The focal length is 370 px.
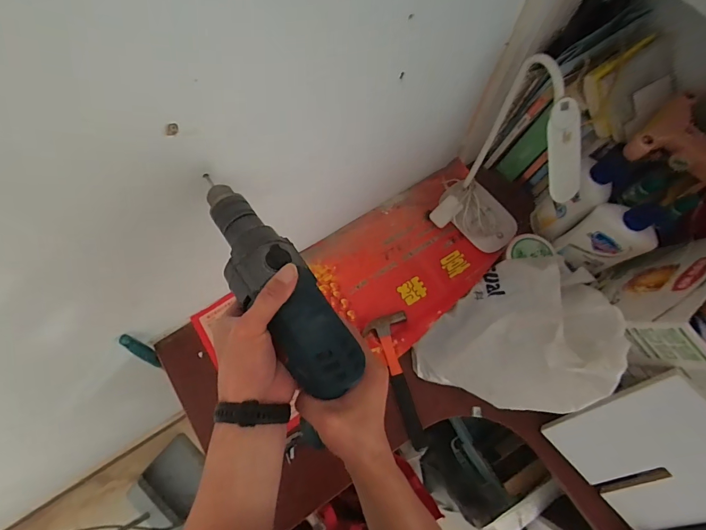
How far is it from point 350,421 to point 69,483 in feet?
4.878

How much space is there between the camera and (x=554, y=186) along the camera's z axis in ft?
1.782

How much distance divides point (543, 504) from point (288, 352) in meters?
0.973

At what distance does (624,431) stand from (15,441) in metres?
1.700

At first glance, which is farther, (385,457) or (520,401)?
(520,401)

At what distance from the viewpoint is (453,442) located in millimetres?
1115

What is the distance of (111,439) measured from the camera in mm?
1306

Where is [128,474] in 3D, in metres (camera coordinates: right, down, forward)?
(-0.796, 0.745, 1.306)

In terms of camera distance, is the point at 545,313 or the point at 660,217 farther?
the point at 660,217

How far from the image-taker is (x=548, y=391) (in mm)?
506

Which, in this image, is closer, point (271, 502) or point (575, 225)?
point (271, 502)

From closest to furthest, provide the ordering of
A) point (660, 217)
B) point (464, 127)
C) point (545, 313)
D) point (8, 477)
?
point (545, 313) → point (660, 217) → point (464, 127) → point (8, 477)

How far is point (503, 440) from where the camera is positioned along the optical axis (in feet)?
3.110

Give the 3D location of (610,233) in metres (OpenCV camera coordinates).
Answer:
(0.409, -0.050, 0.584)

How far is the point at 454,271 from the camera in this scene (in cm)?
75.0

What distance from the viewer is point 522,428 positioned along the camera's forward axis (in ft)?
2.138

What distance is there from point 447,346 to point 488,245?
0.873 ft

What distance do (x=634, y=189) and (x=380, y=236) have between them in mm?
438

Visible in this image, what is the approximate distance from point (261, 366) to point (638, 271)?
2.139 feet

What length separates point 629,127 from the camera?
0.591 meters

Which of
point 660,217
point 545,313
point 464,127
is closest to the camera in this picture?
point 545,313

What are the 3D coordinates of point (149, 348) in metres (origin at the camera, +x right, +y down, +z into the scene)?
(-0.380, 0.156, 0.687)

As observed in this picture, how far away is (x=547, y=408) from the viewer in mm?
518
